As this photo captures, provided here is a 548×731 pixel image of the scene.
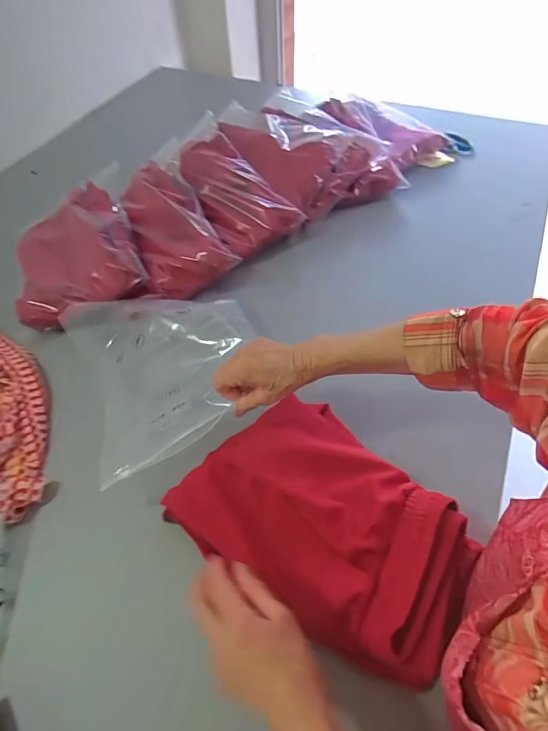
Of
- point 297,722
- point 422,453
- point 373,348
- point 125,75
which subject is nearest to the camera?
point 297,722

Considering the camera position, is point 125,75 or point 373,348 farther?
point 125,75

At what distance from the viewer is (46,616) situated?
0.60m

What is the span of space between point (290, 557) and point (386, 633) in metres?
0.11

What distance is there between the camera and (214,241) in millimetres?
652

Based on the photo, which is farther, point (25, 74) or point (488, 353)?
point (25, 74)

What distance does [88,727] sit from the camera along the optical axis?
52.3 cm

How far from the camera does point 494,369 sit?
34.8cm

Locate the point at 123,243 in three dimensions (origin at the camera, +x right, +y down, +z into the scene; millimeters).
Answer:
(-258, -208, 674)

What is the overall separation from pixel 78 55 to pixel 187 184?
1.28m

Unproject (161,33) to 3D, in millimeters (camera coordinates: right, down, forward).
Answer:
(-382, -1129, 1342)

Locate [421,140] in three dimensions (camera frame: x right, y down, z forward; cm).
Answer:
(32.2, -49.2, 86.0)

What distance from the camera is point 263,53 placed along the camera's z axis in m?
1.47

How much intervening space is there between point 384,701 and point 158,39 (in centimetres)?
182.9

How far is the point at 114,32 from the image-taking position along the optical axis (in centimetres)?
138.9

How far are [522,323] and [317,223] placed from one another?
21.21 inches

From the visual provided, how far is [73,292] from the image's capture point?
62.7cm

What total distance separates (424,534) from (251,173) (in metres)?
0.67

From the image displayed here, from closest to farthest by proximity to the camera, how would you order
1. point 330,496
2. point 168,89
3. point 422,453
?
point 330,496 → point 422,453 → point 168,89

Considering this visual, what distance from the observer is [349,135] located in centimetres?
78.8

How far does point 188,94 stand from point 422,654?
1.49 meters

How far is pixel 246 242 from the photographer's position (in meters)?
0.71
